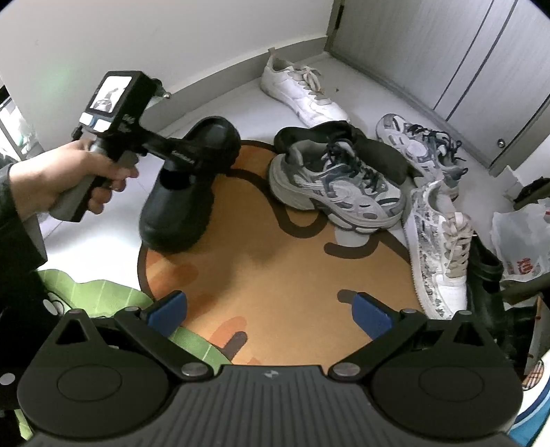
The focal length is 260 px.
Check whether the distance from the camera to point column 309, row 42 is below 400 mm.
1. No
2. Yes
1
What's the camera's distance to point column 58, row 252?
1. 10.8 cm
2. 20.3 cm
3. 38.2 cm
3
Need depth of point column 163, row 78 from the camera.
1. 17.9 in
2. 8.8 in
1
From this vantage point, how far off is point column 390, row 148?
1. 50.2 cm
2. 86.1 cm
1
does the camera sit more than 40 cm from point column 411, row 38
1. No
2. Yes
2
